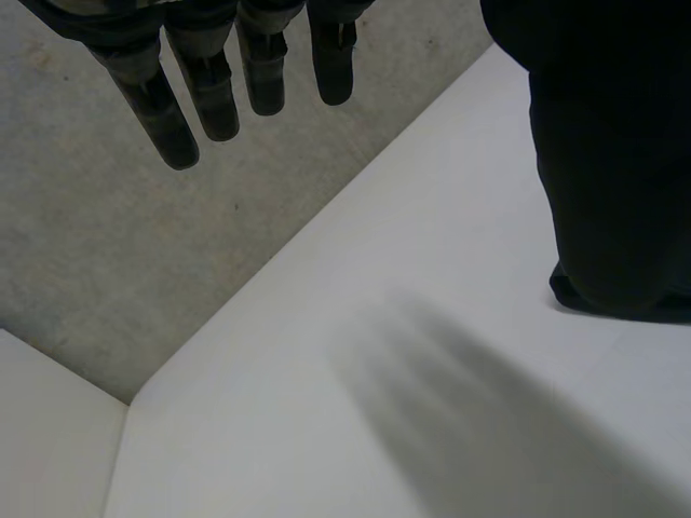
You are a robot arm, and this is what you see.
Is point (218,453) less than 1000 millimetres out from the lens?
yes

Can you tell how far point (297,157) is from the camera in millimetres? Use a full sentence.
Looking through the camera, point (297,157) is about 685 millimetres away.

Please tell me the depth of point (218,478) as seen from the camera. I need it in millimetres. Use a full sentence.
Point (218,478) appears at a camera distance of 398 millimetres.

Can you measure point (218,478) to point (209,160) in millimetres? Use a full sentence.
In the real scene, point (218,478) and point (209,160) are separated by 444 millimetres, point to point.

